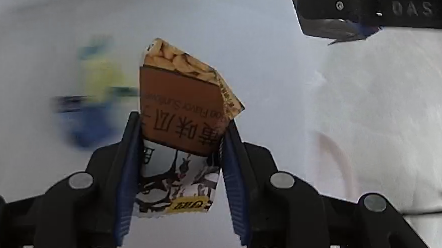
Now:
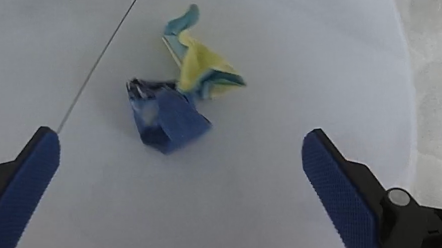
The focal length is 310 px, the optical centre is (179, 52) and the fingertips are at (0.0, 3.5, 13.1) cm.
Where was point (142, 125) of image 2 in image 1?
[75, 134]
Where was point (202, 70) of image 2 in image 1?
[108, 87]
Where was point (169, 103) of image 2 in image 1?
[92, 114]
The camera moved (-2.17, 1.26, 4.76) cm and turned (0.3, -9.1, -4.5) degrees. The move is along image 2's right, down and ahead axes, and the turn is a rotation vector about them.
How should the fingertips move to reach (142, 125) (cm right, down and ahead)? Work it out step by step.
Match in image 1: (75, 134)
Lens distortion: too large to triangulate
Estimated depth ≈ 15.1 cm
Right of the camera = (x − centre x) × depth / focal length = (142 − 179) × 15.1 / 310 = -1.8 cm
Down from the camera = (y − centre y) × depth / focal length = (125 − 52) × 15.1 / 310 = 3.6 cm
From the fingertips = (right, down, depth) − fingertips = (-1.8, 3.6, 15.1) − (0.0, 3.5, 13.1) = (-1.8, 0.1, 2.0) cm
Between the fingers? no
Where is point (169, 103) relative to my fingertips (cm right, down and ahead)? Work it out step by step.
Match in image 1: (92, 114)
Lens distortion: too large to triangulate
Estimated depth ≈ 16.0 cm
Right of the camera = (x − centre x) × depth / focal length = (169 − 179) × 16.0 / 310 = -0.5 cm
Down from the camera = (y − centre y) × depth / focal length = (103 − 52) × 16.0 / 310 = 2.6 cm
From the fingertips = (right, down, depth) − fingertips = (-0.5, 2.6, 16.0) − (0.0, 3.5, 13.1) = (-0.5, -0.9, 2.9) cm
Between the fingers? no
